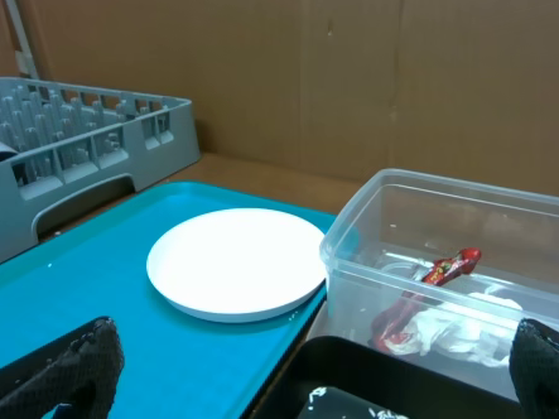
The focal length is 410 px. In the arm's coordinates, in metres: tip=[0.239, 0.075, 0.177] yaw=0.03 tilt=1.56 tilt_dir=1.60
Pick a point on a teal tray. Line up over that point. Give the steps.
Teal tray: at (201, 362)
Spot straight below the gripper: below the image
Error right in the image ~ -0.081 m
Error up in the image ~ 0.159 m
Image right, in the arm's axes = (cos(yaw), sin(yaw)) = (cos(0.03), sin(0.03)) = (1.000, 0.030)
Image up, in the arm's axes = (-sin(yaw), cos(yaw)) = (-0.030, 1.000)
Move = error right * image right + error up * image up = -0.081 * (1.000, 0.030) + 0.159 * (-0.030, 1.000) = (-0.086, 0.157) m
New position = tip + move = (0.239, 0.075) + (-0.086, 0.157) = (0.153, 0.232) m
Distance to move = sqrt((-0.086)**2 + 0.157**2) = 0.179 m
Already lined up (within 0.02 m)? 0.179 >= 0.02, so no
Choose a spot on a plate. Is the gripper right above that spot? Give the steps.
Plate: at (235, 265)
Spot straight below the gripper: below the image
Error right in the image ~ -0.076 m
Error up in the image ~ 0.279 m
Image right, in the arm's axes = (cos(yaw), sin(yaw)) = (cos(0.03), sin(0.03)) = (1.000, 0.030)
Image up, in the arm's axes = (-sin(yaw), cos(yaw)) = (-0.030, 1.000)
Move = error right * image right + error up * image up = -0.076 * (1.000, 0.030) + 0.279 * (-0.030, 1.000) = (-0.084, 0.277) m
New position = tip + move = (0.239, 0.075) + (-0.084, 0.277) = (0.155, 0.352) m
Distance to move = sqrt((-0.084)**2 + 0.277**2) = 0.289 m
Lined up (within 0.02 m)? 0.289 >= 0.02, so no
